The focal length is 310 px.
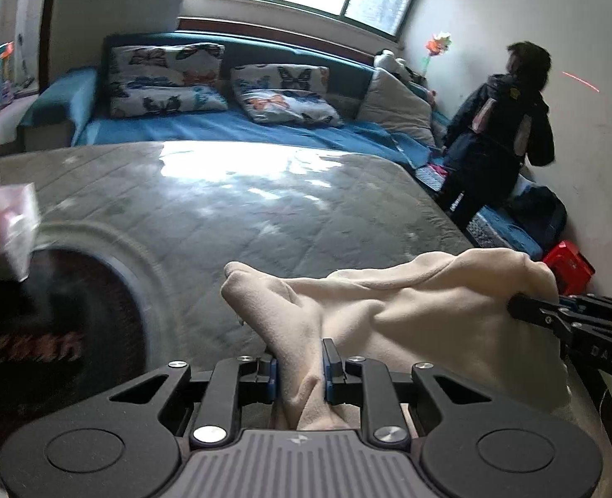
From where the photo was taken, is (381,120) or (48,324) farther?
(381,120)

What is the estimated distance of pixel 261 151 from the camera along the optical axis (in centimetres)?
48.7

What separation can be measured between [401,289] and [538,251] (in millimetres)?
1661

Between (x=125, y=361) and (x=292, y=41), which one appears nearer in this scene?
(x=125, y=361)

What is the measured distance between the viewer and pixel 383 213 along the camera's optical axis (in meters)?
0.453

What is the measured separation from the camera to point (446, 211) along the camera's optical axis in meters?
1.402

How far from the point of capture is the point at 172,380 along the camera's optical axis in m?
0.078

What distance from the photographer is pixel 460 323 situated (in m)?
0.197

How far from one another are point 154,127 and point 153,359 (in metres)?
1.214

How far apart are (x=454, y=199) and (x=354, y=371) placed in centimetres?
143.7

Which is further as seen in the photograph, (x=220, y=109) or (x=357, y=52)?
(x=357, y=52)

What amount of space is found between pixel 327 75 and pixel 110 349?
1.943 meters

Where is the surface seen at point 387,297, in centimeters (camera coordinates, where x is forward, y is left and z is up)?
(22.1, -6.1, -3.5)

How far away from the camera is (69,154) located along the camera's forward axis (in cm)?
35.2

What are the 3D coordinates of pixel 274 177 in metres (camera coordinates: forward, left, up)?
(0.439, 0.046, 0.104)

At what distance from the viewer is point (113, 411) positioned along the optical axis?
0.057 meters

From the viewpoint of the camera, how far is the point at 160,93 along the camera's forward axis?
4.047 feet

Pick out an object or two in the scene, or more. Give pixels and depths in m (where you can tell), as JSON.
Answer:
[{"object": "cream fleece garment", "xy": [403, 311], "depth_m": 0.207}, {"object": "grey glass-topped table", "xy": [237, 202]}, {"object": "red box", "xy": [569, 264]}]
